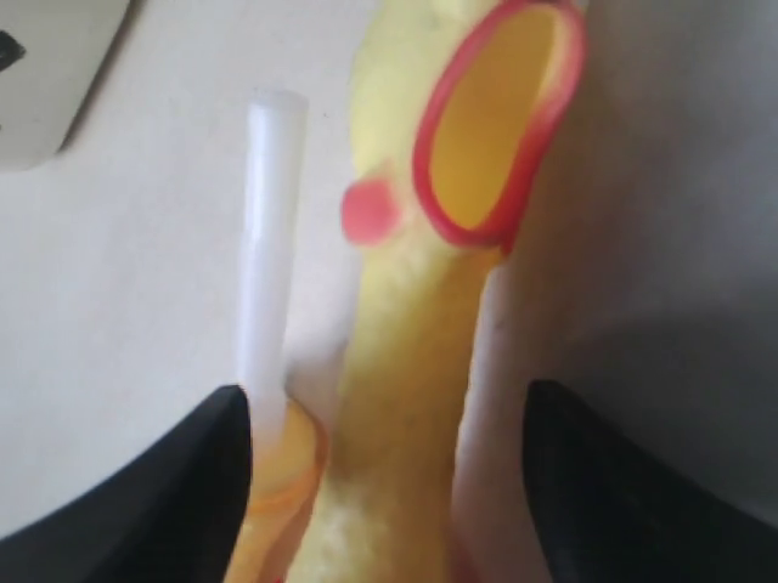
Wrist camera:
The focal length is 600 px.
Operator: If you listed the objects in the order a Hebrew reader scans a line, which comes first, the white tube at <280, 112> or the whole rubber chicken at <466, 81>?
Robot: the whole rubber chicken
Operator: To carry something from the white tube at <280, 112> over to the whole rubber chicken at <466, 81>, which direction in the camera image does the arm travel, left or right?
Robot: right
